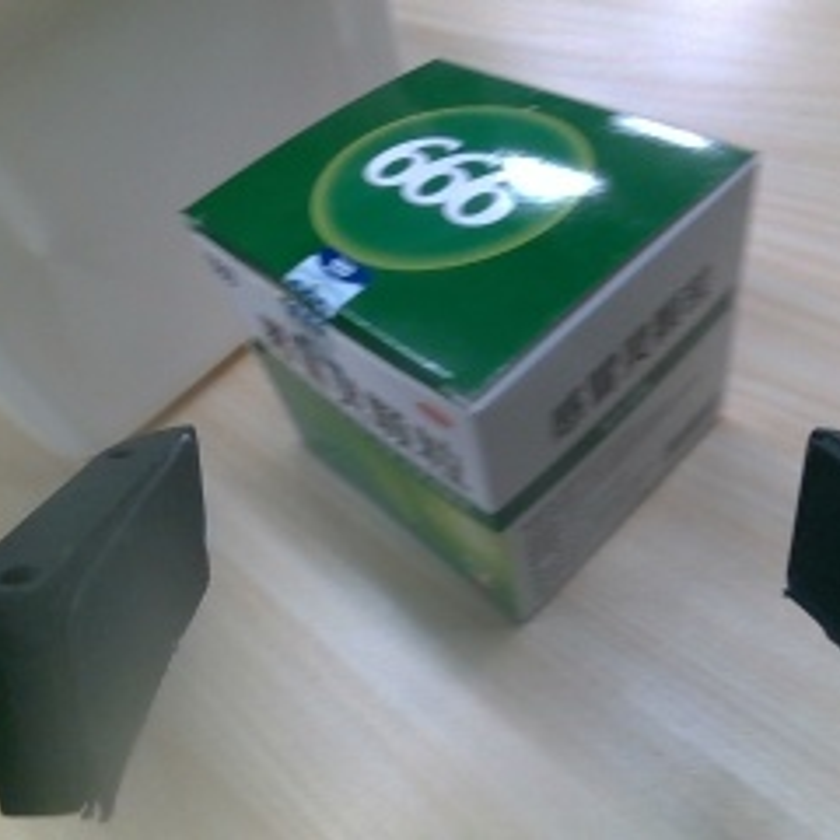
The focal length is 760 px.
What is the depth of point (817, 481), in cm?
9.2
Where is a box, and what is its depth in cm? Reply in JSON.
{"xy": [495, 316], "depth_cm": 12.2}
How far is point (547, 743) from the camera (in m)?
0.153
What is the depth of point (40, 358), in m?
0.191
